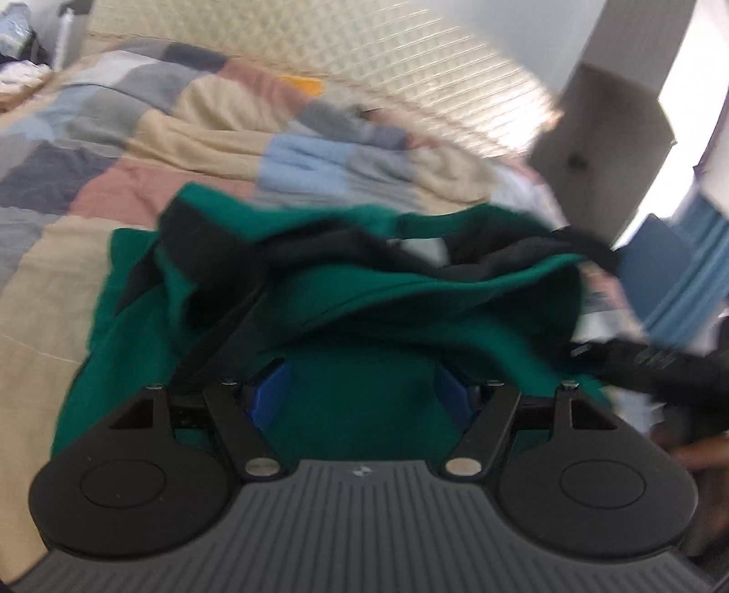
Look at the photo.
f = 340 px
### Is point [392, 98] less than 40 cm out from the lens?
no

### Is a patchwork quilt in the frame?
yes

### Depth estimate for the quilted cream headboard located at [387, 59], please. Answer in cm. Number only. (Use "null" if it's out of view.)
96.3

